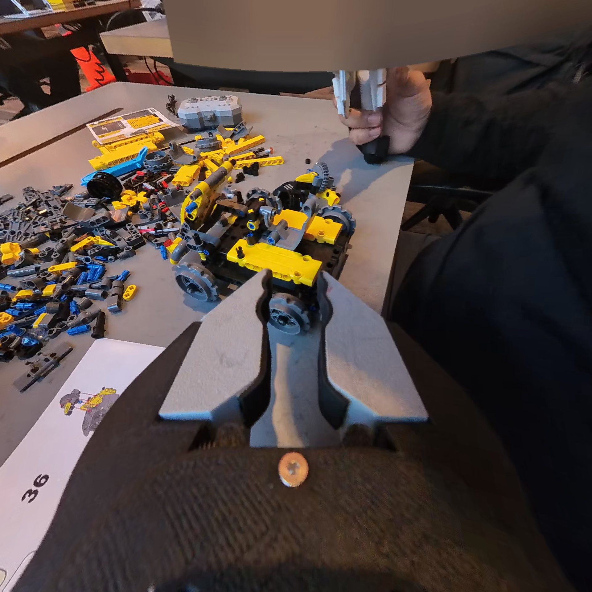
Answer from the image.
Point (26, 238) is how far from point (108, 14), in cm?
219.9 centimetres.

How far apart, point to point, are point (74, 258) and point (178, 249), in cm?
12.2 centimetres.

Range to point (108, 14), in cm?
148.8 centimetres.

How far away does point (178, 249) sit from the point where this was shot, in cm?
21.2 centimetres.

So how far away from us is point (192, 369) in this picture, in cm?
7.5 centimetres.

